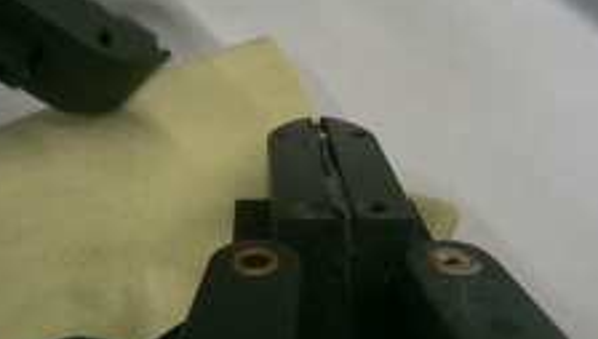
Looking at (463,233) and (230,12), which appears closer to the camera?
(463,233)

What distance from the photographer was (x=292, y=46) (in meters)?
0.15

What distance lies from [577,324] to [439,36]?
2.87 inches

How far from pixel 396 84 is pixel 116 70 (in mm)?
69

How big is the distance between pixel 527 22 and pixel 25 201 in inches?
4.91

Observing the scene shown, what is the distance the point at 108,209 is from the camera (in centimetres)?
10.3

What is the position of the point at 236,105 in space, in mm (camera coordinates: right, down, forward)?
(-14, -14, 122)

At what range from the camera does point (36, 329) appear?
0.09 m

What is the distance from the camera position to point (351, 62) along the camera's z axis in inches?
5.65

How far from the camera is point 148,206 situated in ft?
0.34

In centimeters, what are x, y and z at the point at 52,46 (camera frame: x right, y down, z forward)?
(-3.9, -2.0, 8.9)

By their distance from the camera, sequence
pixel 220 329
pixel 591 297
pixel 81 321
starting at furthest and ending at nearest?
pixel 591 297
pixel 81 321
pixel 220 329

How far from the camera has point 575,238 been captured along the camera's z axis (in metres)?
0.12

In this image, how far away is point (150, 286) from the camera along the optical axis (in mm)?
95

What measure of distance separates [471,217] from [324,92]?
44 mm

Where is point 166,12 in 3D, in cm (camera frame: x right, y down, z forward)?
(-3.6, -4.2, 15.2)

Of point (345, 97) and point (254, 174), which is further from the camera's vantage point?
point (345, 97)

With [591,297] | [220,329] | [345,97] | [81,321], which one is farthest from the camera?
[345,97]

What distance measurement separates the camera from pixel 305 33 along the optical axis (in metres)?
0.15

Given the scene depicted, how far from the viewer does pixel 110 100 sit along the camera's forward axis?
0.338 ft

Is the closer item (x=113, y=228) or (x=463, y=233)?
(x=113, y=228)

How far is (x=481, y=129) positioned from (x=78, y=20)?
90 millimetres
